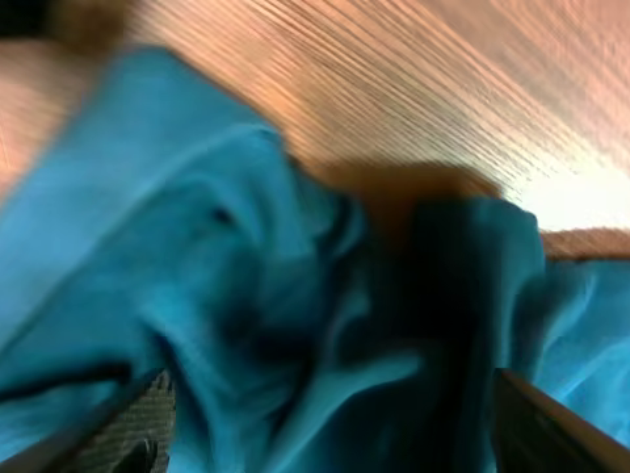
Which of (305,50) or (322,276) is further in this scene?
(322,276)

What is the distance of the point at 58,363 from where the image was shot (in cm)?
18.1

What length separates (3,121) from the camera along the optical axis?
0.145 meters

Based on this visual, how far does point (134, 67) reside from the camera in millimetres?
131

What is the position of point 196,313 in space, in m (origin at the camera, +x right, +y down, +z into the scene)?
(-0.046, 0.030, 0.170)

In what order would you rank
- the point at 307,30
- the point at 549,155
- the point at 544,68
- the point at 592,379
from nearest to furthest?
1. the point at 307,30
2. the point at 544,68
3. the point at 549,155
4. the point at 592,379

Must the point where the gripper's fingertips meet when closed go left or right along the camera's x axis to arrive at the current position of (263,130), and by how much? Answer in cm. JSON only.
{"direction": "left", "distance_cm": 2.0}

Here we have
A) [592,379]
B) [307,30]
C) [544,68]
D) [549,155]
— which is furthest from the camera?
[592,379]

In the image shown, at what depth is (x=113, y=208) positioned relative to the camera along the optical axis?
149mm

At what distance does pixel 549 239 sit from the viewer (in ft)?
0.704

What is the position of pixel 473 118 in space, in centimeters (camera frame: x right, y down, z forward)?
(6.5, -4.8, 17.2)

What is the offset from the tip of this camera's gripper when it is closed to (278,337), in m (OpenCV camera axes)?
(-0.018, 0.007, 0.080)

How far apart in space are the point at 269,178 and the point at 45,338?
11.7 cm

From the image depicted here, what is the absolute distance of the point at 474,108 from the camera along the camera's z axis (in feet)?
0.557

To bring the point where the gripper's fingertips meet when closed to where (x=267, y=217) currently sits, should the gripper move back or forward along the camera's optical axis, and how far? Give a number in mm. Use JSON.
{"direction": "forward", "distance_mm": 55}

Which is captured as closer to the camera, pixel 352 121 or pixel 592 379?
pixel 352 121

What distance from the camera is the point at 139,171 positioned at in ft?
0.460

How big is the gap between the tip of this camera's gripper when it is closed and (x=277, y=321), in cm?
8.0

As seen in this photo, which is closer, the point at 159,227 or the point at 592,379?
the point at 159,227

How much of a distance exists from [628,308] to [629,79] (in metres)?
0.127

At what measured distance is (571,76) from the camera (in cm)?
17.0

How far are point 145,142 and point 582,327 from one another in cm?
22.8

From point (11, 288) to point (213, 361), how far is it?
8.2cm

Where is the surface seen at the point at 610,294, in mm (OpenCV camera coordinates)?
(164, 32, 226)

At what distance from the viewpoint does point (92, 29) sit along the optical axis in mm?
135

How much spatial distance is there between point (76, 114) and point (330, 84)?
0.283 ft

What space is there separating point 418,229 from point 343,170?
0.046 m
